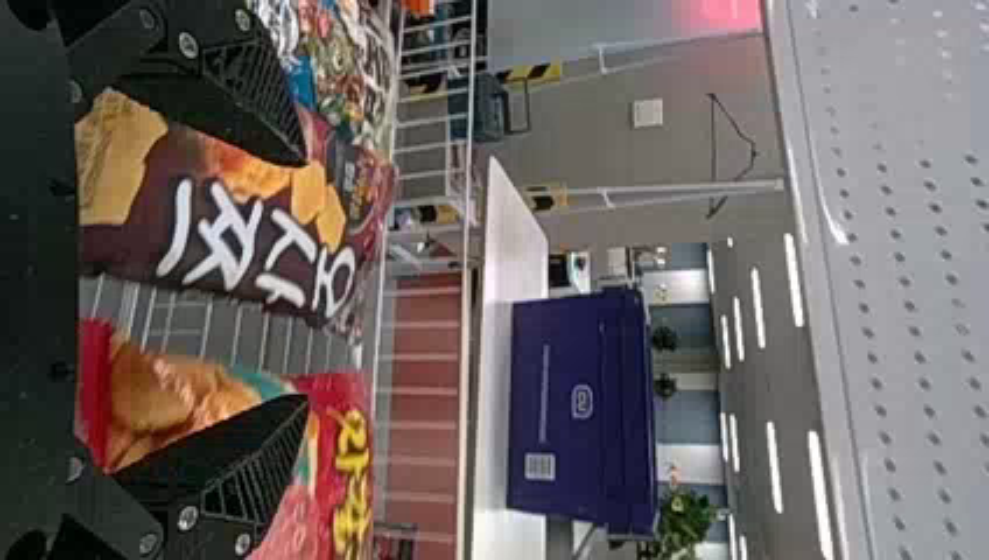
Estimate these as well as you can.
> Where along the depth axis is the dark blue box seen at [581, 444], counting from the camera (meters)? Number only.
1.133
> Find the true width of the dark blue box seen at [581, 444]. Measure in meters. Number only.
0.325
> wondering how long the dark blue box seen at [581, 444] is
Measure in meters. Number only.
0.494
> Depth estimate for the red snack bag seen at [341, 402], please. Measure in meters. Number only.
0.326
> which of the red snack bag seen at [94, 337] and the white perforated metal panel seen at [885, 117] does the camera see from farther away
white perforated metal panel
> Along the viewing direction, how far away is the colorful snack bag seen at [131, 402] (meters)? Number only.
0.199
